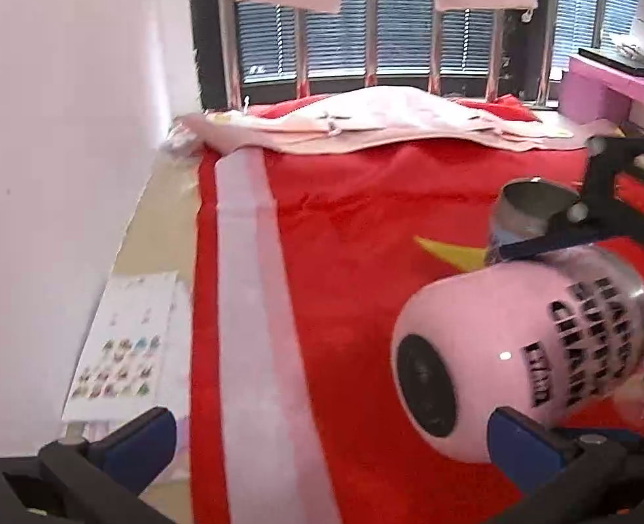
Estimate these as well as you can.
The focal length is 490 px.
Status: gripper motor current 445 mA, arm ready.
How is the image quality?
The image is somewhat soft and grainy, with bright light on the wall at left.
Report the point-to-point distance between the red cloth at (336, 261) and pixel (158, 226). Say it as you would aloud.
twenty-three centimetres
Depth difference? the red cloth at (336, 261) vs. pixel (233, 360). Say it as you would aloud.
eleven centimetres
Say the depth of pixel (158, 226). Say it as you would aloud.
fifty-seven centimetres
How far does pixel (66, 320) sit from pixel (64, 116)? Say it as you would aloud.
eighteen centimetres
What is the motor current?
445 mA
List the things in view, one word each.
Wall, cloth, bottle, can, window, paper, gripper
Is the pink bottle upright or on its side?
The pink bottle is tipped on its side.
